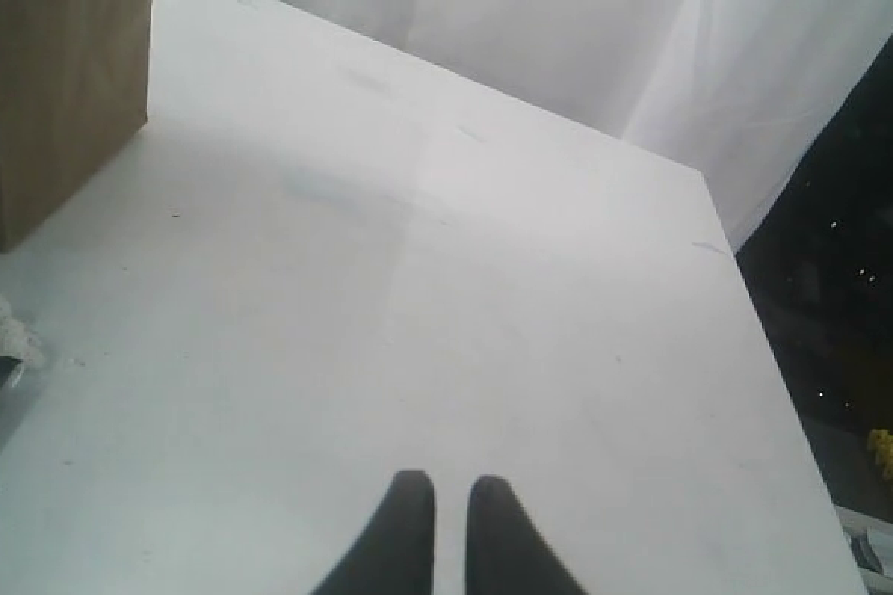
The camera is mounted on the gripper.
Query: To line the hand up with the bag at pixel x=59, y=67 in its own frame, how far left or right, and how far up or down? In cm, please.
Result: Aligning the claw with the bag at pixel x=59, y=67 in the gripper's own frame takes 16.7 cm to the left and 6.6 cm up.
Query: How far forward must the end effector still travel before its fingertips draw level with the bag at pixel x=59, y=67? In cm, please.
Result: Estimated 24.5 cm.
